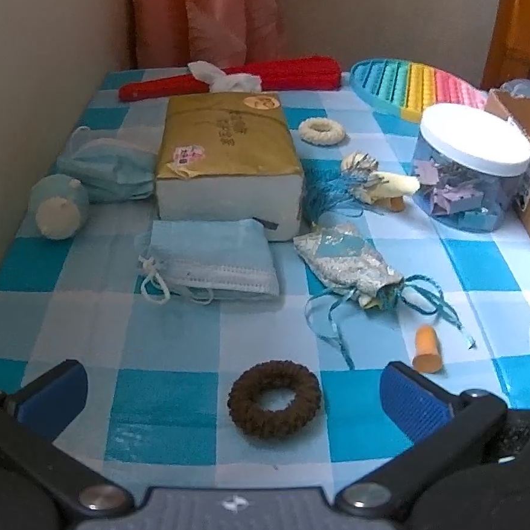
Operator: Should the camera swing right or left to bring the blue face mask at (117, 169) toward the centre of the view?
Robot: left
Operator: In the picture, if the brown hair scrunchie at (277, 374) slid a little to the right, would the sideways gap between the brown hair scrunchie at (277, 374) and the blue face mask widen?
Robot: yes
Operator: If depth keying removed only the more distant of the brown hair scrunchie at (277, 374) and the blue face mask, would the blue face mask stay in the picture?
Robot: no
Operator: Reading the photo as a north-up map, which of the brown hair scrunchie at (277, 374) or the blue face mask would you reach first when walking in from its southern edge?
Robot: the brown hair scrunchie
Operator: If a fog effect that thickens with distance were added to this image, which of the blue face mask or the brown hair scrunchie at (277, 374) would stay more clearly visible?
Robot: the brown hair scrunchie
